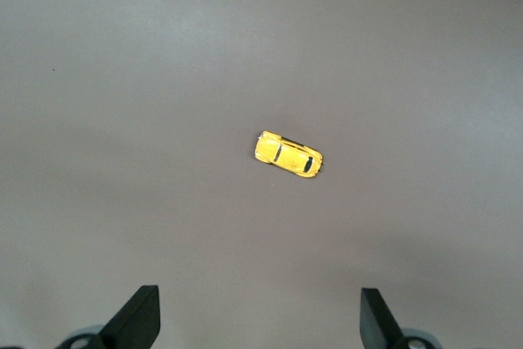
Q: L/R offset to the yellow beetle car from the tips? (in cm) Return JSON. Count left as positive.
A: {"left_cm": -0.3}
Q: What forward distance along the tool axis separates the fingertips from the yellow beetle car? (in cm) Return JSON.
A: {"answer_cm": 37.6}
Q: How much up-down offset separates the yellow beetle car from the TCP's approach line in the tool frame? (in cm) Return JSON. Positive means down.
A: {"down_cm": -4.7}
